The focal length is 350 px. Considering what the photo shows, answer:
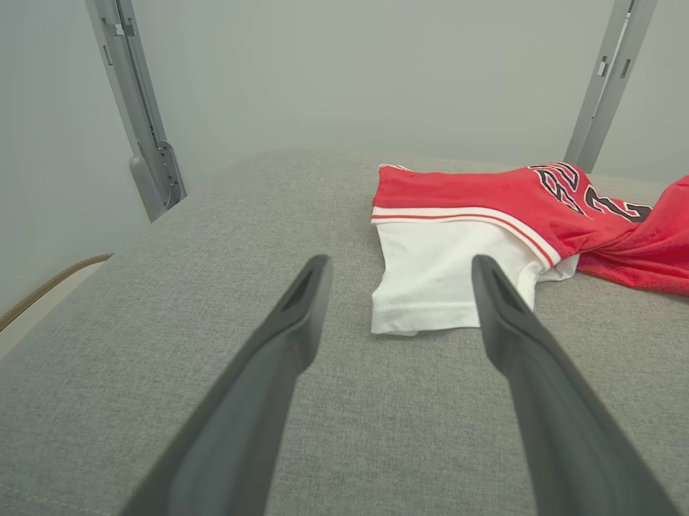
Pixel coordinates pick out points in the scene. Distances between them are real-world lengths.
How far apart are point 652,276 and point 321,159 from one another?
404 millimetres

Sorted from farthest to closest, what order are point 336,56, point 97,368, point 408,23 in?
point 336,56, point 408,23, point 97,368

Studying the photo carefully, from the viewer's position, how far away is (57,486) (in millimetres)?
194

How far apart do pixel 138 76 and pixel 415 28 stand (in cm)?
61.2

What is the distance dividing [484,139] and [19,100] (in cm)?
81.6

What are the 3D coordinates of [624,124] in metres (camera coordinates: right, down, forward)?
(0.597, -0.288, 0.666)

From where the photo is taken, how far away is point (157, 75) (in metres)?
0.820

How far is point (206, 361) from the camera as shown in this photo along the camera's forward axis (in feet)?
0.766

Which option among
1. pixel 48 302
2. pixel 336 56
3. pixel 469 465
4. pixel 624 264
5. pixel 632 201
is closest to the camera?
pixel 469 465

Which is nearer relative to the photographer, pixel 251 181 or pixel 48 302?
pixel 251 181

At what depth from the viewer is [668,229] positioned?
0.256 metres

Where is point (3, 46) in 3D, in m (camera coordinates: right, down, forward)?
(-0.474, -0.295, 0.504)

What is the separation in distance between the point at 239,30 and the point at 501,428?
84.0 cm

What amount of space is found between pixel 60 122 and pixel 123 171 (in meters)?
0.161

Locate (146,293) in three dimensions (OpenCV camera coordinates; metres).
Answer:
(-0.149, 0.027, 0.286)

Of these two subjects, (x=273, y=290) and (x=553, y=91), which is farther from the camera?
(x=553, y=91)

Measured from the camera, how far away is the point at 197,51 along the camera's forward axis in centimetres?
77.1

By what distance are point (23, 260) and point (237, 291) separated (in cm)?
49.6

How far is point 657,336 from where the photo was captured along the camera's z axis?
22.0 cm

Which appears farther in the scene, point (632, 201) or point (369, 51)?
point (369, 51)

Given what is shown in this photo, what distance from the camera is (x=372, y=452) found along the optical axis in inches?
7.50

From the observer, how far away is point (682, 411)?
0.603ft

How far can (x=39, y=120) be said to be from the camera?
0.575 meters
